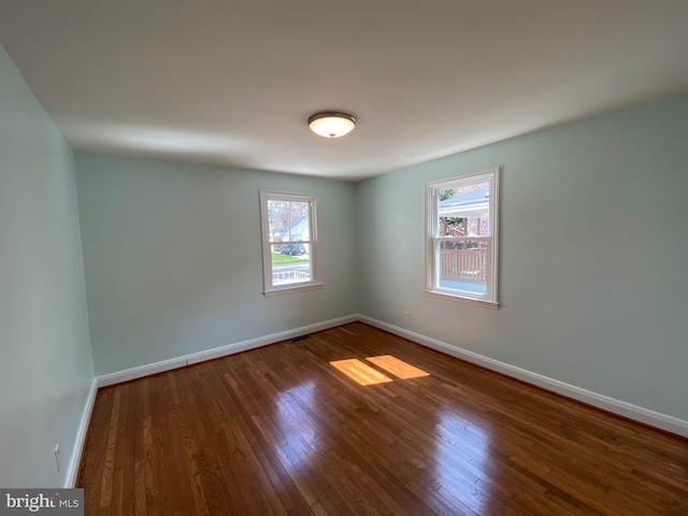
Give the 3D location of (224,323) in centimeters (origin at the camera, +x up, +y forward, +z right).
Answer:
(-83, 358, -153)

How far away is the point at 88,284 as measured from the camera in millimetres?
2783

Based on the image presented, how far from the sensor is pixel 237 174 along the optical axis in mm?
3586

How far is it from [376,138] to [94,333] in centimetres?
341

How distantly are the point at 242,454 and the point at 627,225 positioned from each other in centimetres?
331

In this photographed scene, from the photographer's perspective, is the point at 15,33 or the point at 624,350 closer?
the point at 15,33

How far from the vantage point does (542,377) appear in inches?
105

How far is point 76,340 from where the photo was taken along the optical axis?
7.45 feet

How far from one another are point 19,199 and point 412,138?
8.90 ft

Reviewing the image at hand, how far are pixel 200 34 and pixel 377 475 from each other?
8.39 feet

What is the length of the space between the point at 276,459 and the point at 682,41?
326cm

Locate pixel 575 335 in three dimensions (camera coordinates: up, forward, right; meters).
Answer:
(-0.68, 2.45, 2.02)

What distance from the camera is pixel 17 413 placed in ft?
3.82

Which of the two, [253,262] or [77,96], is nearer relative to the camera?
[77,96]

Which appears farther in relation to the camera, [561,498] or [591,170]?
[591,170]

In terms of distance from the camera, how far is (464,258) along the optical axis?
10.9ft

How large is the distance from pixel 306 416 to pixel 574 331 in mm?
2429

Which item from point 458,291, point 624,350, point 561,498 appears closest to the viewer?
point 561,498

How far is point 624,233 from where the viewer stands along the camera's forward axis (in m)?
2.16

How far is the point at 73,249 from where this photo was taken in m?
2.40

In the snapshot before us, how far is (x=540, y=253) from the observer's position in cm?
262

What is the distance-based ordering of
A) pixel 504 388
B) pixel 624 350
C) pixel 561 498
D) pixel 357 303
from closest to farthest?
1. pixel 561 498
2. pixel 624 350
3. pixel 504 388
4. pixel 357 303

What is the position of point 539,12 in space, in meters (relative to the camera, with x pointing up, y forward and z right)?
(1.03, 1.18, 0.82)
